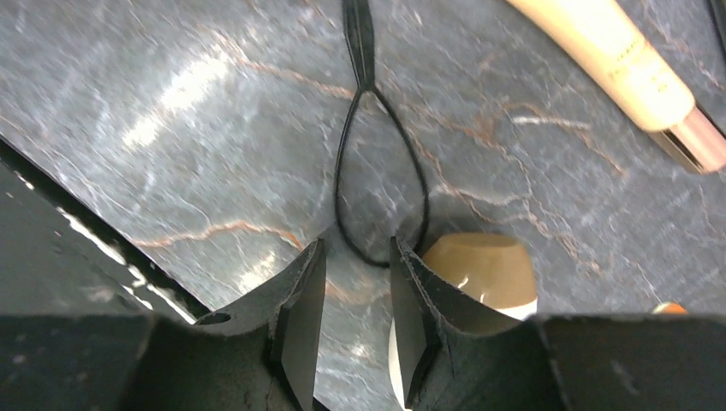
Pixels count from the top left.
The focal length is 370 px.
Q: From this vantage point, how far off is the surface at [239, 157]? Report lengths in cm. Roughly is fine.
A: 14 centimetres
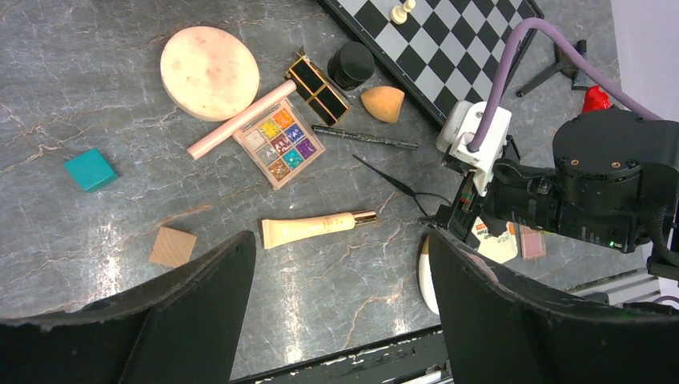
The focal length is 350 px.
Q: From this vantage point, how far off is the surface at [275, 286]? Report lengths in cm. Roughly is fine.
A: 35 centimetres
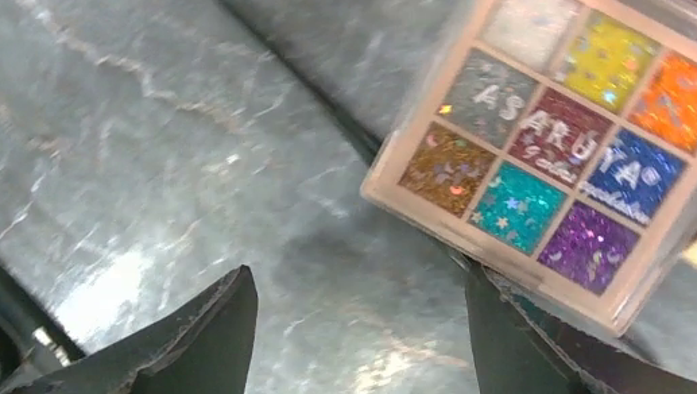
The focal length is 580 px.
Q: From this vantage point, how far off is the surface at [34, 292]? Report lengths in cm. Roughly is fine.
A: 19 centimetres
